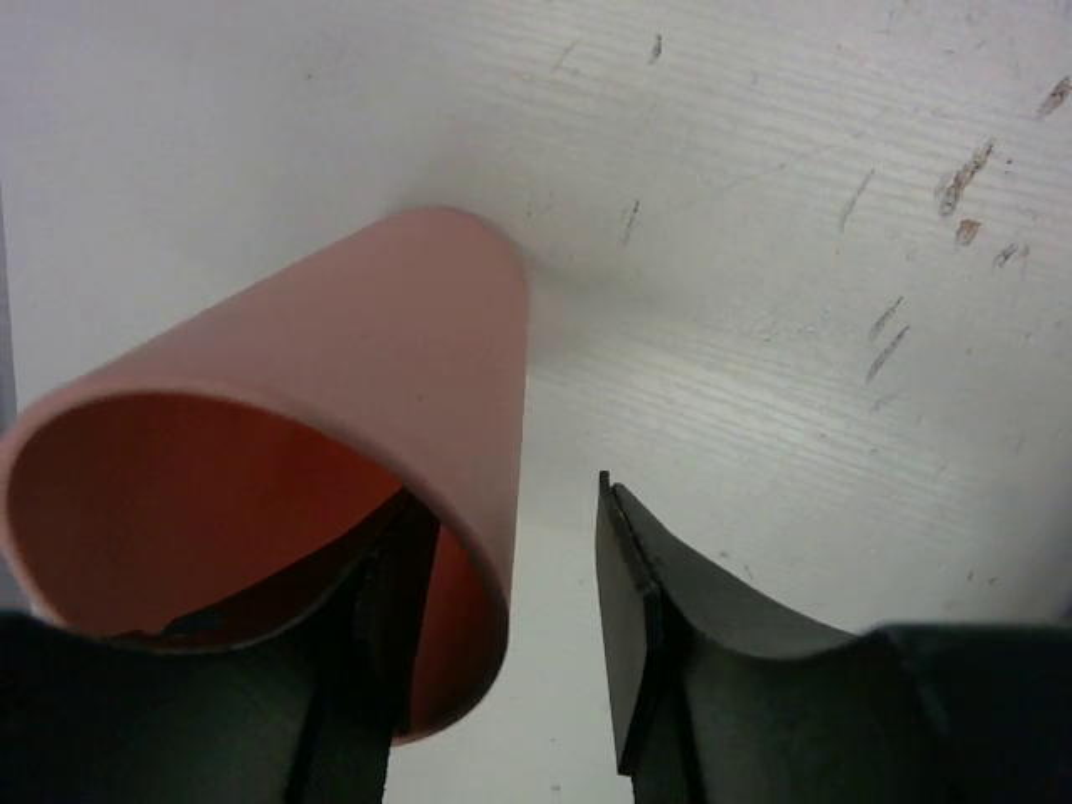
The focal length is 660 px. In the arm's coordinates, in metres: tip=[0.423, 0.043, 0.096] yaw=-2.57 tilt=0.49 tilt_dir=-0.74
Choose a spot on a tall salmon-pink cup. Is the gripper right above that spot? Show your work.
Tall salmon-pink cup: pixel (335, 387)
Spot straight below the gripper: (510, 514)
Gap right in the picture ≈ -0.013 m
Gap up in the picture ≈ 0.048 m
Picture right, in the arm's axes = (cos(yaw), sin(yaw)) = (cos(-2.57), sin(-2.57)) = (-0.841, -0.541)
Picture up, in the arm's axes = (-sin(yaw), cos(yaw)) = (0.541, -0.841)
Move = gap right × picture right + gap up × picture up = -0.013 × (-0.841, -0.541) + 0.048 × (0.541, -0.841) = (0.037, -0.033) m
New position = tip + move = (0.423, 0.043) + (0.037, -0.033) = (0.460, 0.010) m
Distance to move = √(0.037² + (-0.033)²) = 0.050 m
Lined up (within 0.02 m)? 0.050 ≥ 0.02, so no
